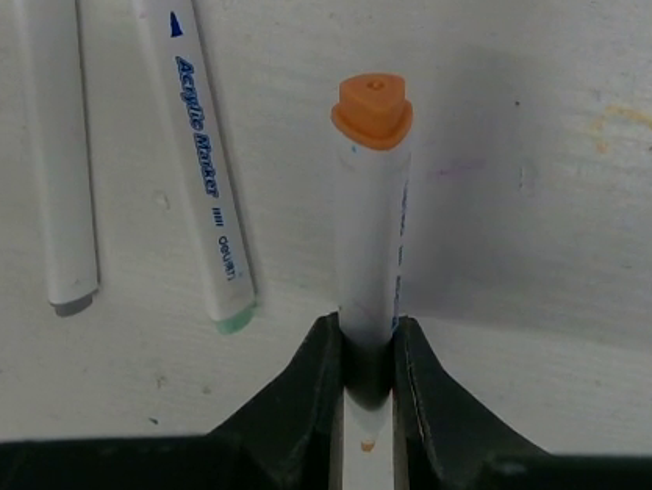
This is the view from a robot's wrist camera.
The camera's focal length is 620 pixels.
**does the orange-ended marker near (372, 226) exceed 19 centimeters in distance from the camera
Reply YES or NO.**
NO

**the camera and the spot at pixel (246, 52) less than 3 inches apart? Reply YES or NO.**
NO

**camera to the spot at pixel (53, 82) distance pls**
14.0 centimeters

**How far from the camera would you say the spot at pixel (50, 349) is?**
20.1 centimeters

